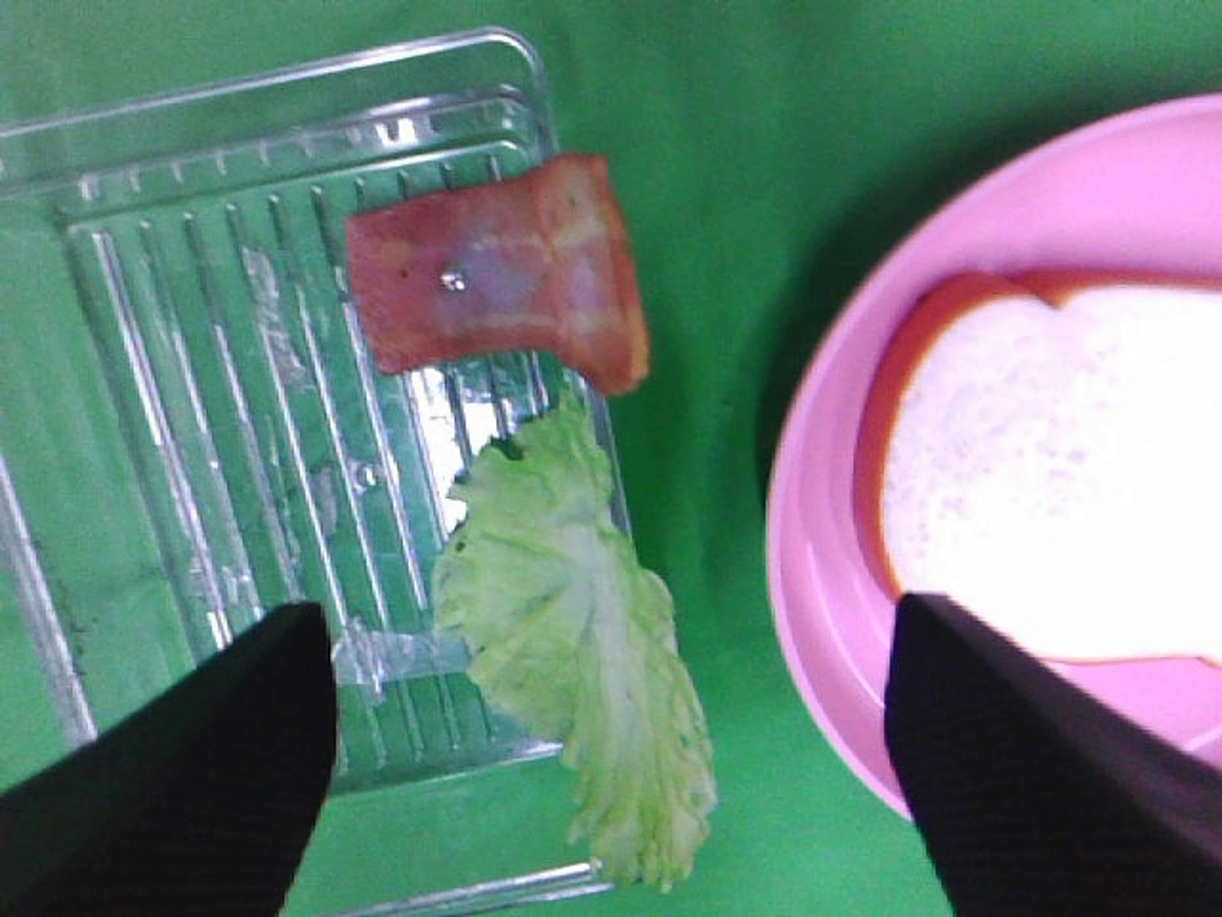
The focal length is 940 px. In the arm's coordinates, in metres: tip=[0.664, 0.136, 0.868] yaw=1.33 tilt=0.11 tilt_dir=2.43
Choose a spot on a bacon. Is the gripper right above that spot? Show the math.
Bacon: at (520, 262)
Where the gripper would land: (580, 460)
Error right in the picture ≈ -0.013 m
Error up in the picture ≈ 0.038 m
Picture right, in the arm's axes = (cos(yaw), sin(yaw)) = (cos(1.33), sin(1.33)) = (0.238, 0.971)
Picture up, in the arm's axes = (-sin(yaw), cos(yaw)) = (-0.971, 0.238)
Move = error right × picture right + error up × picture up = -0.013 × (0.238, 0.971) + 0.038 × (-0.971, 0.238) = (-0.040, -0.004) m
New position = tip + move = (0.664, 0.136) + (-0.040, -0.004) = (0.624, 0.132) m
Distance to move = √((-0.040)² + (-0.004)²) = 0.040 m
Lined up (within 0.02 m)? 0.040 ≥ 0.02, so no
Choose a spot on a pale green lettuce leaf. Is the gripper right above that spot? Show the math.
Pale green lettuce leaf: at (566, 625)
Where the gripper would land: (580, 460)
Error right in the picture ≈ -0.001 m
Error up in the picture ≈ -0.058 m
Picture right, in the arm's axes = (cos(yaw), sin(yaw)) = (cos(1.33), sin(1.33)) = (0.238, 0.971)
Picture up, in the arm's axes = (-sin(yaw), cos(yaw)) = (-0.971, 0.238)
Move = error right × picture right + error up × picture up = -0.001 × (0.238, 0.971) + (-0.058) × (-0.971, 0.238) = (0.056, -0.015) m
New position = tip + move = (0.664, 0.136) + (0.056, -0.015) = (0.720, 0.121) m
Distance to move = √(0.056² + (-0.015)²) = 0.058 m
Lined up (within 0.02 m)? 0.058 ≥ 0.02, so no
